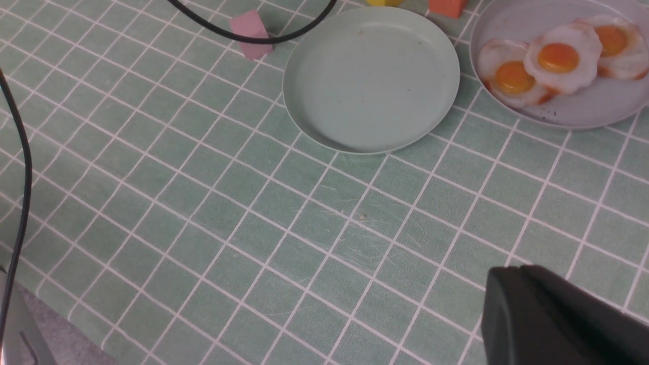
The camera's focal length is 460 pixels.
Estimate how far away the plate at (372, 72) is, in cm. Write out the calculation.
Real size: about 18.8 cm
Opposite edges: (283, 80), (459, 80)
Size in pixels = 459 - 283 = 176 px
Distance from the camera = focal length * real size / size in pixels = 460 * 18.8 / 176 = 49.1 cm
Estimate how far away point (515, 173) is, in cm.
44.2
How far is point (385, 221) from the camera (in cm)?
44.2
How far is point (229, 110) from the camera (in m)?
0.523
